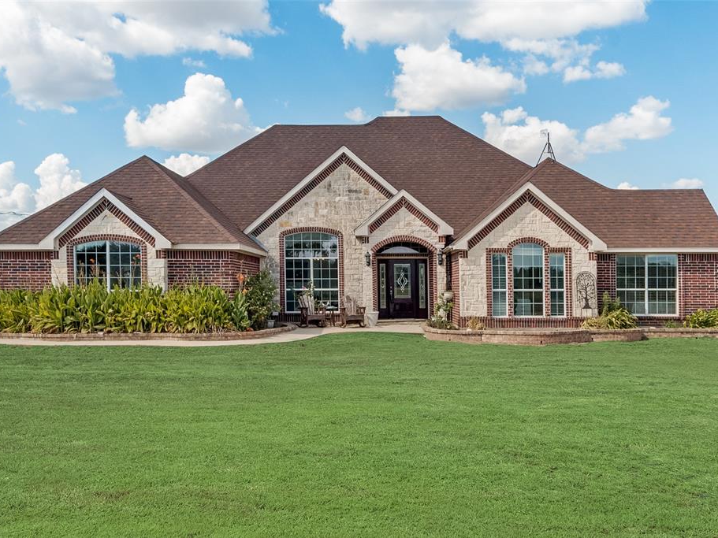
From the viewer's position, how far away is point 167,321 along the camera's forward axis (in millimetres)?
17827

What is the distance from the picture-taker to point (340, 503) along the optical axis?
5.19 meters

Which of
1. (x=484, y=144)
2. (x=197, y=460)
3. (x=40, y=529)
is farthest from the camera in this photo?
(x=484, y=144)

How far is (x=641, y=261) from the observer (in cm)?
2070

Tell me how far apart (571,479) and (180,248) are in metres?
16.2

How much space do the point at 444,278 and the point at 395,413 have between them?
14.4 meters

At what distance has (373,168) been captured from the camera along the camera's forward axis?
26.0 m

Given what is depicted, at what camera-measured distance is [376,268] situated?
23.1m

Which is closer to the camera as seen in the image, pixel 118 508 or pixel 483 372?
pixel 118 508

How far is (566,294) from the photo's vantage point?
1950cm

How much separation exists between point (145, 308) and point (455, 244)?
9.78 m

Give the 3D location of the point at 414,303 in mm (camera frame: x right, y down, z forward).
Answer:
(2255, 1393, 24514)

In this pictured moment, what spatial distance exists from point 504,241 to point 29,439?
599 inches

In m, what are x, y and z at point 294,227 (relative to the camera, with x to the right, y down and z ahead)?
(-2.44, -1.58, 23.06)

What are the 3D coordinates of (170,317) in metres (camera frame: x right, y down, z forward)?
(-5.47, 1.40, 17.81)

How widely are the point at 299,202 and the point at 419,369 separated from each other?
12065 mm

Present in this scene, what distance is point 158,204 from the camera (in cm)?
2135

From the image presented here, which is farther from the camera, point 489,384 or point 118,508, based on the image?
point 489,384

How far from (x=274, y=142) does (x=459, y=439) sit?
22.5 meters

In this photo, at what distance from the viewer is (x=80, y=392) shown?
1007cm

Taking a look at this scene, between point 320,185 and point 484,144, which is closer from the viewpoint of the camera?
point 320,185

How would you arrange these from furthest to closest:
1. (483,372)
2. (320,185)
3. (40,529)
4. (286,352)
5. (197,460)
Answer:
(320,185) → (286,352) → (483,372) → (197,460) → (40,529)

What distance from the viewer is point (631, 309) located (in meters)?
20.6
